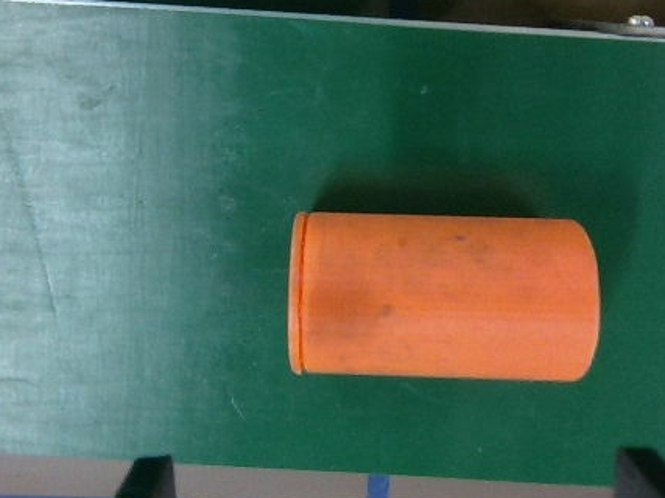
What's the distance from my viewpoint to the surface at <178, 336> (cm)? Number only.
23.3
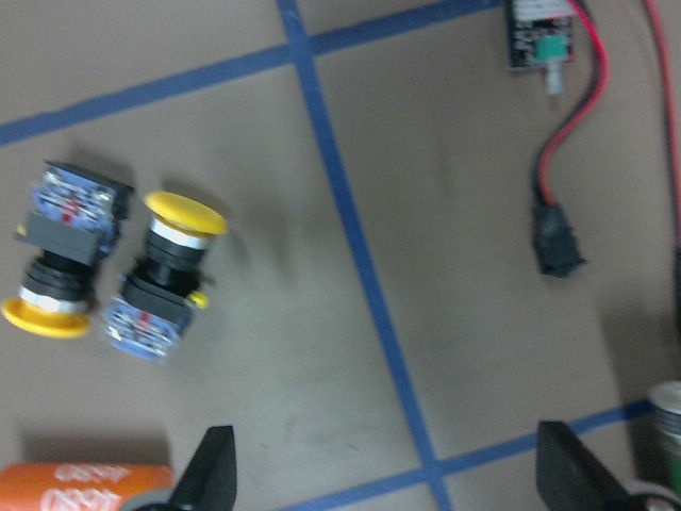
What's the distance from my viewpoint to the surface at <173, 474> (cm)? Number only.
28.1
